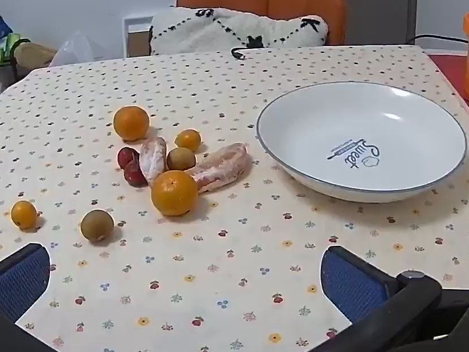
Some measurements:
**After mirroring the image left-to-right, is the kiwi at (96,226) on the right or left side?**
right

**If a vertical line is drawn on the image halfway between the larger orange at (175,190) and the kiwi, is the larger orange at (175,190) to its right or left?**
right

